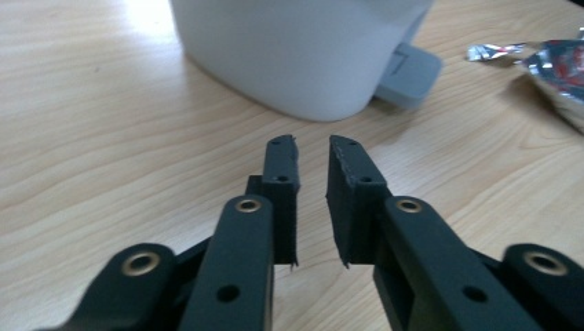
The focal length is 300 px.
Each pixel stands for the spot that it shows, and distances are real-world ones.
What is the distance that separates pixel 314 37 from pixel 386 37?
0.04m

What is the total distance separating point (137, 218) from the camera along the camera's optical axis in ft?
0.52

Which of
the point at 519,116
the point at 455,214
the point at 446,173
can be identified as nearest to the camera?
the point at 455,214

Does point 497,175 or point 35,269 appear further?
point 497,175

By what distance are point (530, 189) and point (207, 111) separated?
0.23 m

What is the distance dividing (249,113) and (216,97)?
3.0cm

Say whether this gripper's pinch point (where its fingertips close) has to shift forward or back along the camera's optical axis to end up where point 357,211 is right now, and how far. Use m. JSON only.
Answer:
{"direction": "back", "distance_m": 0.030}

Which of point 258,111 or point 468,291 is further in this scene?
point 258,111

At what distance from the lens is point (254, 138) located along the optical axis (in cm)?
20.3

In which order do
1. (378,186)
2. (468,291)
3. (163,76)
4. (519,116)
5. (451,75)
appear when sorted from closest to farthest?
(468,291) < (378,186) < (163,76) < (519,116) < (451,75)

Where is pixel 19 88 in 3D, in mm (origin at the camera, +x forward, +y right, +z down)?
(203, -186, -53)

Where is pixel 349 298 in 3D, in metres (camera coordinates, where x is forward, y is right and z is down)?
(0.148, 0.028, 0.066)

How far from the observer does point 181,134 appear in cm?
19.7

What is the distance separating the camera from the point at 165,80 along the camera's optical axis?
22.7cm

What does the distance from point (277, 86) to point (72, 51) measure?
0.17 m

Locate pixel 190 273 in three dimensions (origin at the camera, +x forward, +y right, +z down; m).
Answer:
(0.068, -0.023, 0.025)

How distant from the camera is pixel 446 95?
261 millimetres

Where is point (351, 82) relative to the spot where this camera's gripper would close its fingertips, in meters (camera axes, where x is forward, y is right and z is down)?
(0.077, 0.028, -0.055)

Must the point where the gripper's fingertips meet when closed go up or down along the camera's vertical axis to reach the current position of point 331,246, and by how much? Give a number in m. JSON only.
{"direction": "down", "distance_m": 0.042}

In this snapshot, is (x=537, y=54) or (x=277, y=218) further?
(x=537, y=54)

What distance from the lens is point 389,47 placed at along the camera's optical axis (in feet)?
0.58

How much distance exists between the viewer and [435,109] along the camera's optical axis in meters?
0.25

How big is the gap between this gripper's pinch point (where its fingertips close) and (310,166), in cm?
8.3

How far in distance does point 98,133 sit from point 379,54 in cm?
18.2

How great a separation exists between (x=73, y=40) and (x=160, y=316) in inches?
10.86

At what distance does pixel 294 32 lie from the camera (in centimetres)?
16.3

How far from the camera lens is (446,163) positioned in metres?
0.21
